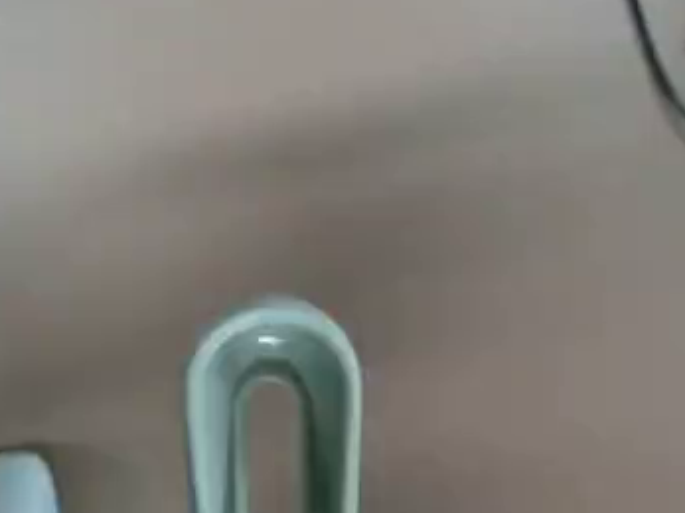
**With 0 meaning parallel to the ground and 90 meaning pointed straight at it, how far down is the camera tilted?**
69°

